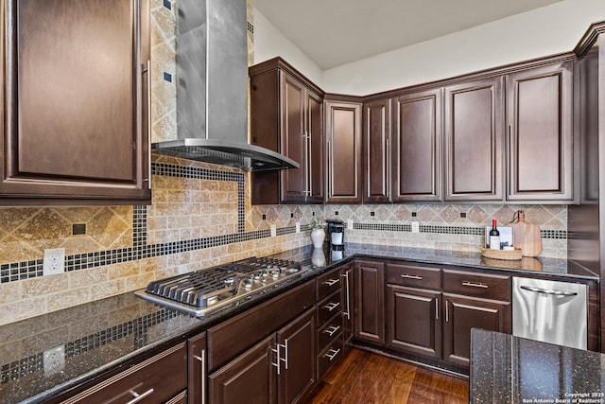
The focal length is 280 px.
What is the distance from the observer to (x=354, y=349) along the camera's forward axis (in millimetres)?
2760

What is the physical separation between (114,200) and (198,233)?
0.80 m

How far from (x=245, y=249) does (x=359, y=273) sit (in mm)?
1108

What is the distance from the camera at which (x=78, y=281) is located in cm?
134

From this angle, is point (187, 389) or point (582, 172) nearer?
point (187, 389)

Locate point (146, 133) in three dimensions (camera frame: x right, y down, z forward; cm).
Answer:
(-69, -30, 125)

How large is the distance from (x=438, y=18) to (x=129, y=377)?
3.39 metres

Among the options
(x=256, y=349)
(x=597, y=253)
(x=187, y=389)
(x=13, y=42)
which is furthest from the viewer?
(x=597, y=253)

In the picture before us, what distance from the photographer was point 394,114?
111 inches

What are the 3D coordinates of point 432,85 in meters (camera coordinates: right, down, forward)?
(1.21, -1.08, 2.63)

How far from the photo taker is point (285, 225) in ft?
9.21

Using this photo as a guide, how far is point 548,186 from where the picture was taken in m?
2.21

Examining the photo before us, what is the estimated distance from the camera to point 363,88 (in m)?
3.38

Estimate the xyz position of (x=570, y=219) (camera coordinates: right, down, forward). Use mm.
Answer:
(2216, 141, 2332)

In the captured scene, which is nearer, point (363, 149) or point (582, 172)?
point (582, 172)

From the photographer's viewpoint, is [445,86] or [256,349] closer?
[256,349]

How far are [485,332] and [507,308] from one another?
1376mm

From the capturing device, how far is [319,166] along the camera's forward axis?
2812 millimetres

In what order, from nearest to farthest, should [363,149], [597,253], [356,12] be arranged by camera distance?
[597,253]
[356,12]
[363,149]

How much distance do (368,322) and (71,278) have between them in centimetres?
229

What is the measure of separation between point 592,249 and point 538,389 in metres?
1.82

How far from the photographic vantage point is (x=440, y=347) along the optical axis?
235cm

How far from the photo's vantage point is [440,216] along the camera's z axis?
2.91m
